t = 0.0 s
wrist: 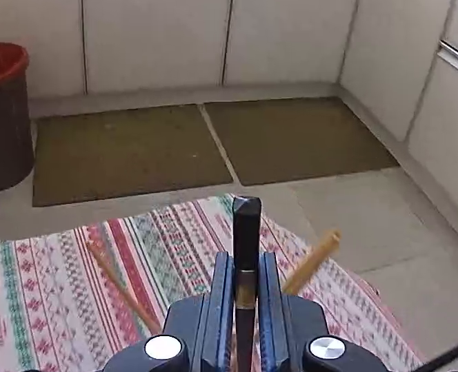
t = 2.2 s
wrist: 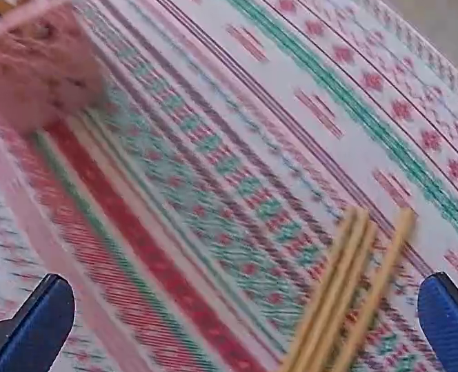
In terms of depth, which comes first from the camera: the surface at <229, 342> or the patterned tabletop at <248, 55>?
The surface at <229, 342>

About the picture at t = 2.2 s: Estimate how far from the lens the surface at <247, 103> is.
About 269 mm

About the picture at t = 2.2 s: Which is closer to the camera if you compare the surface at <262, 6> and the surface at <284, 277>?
The surface at <284, 277>

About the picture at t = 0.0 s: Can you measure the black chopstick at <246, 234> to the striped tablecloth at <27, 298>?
About 431 mm

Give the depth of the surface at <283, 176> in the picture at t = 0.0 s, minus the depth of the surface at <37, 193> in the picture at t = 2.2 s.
852 mm

